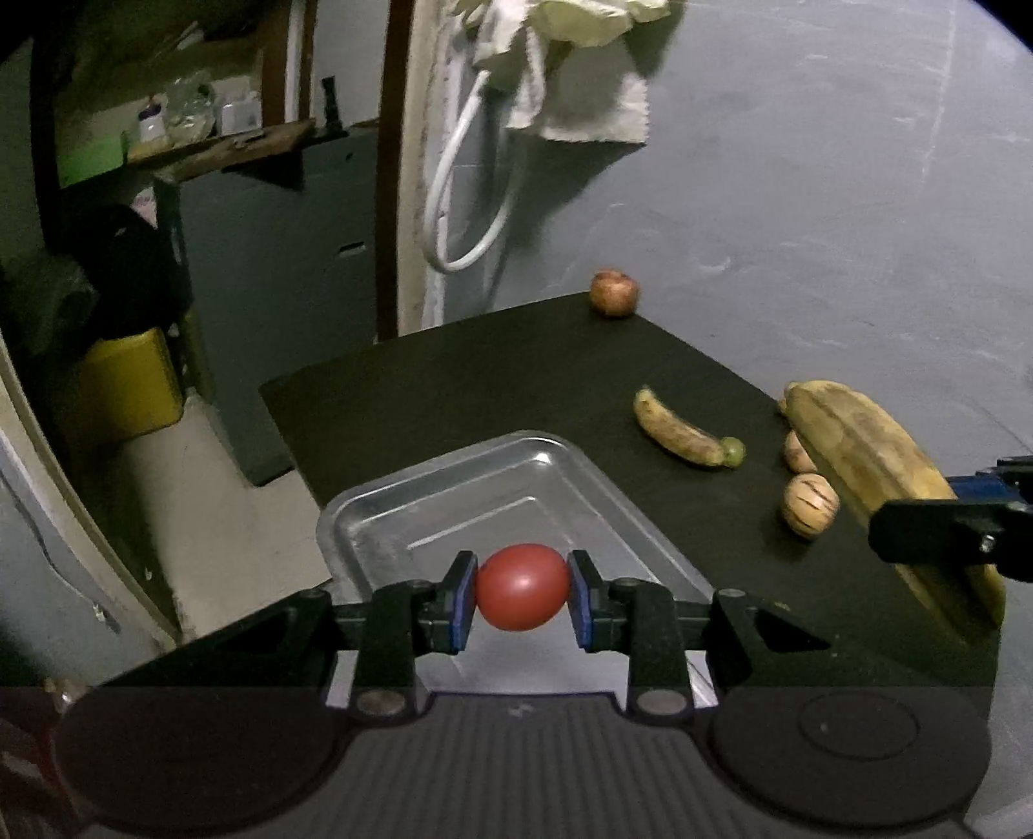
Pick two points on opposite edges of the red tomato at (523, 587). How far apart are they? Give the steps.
Physical span ~ 2.8 cm
Endpoints: (523, 544), (523, 631)
Span in pixels = 631 - 544 = 87 px
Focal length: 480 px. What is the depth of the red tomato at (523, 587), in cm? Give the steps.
Distance from the camera = focal length * physical span / span in pixels = 480 * 2.8 / 87 = 15.4 cm
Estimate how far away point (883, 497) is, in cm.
11.4
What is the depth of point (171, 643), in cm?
77.9
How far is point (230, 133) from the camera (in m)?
1.171
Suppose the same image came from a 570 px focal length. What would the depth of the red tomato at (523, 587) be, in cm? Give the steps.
Distance from the camera = focal length * physical span / span in pixels = 570 * 2.8 / 87 = 18.3 cm
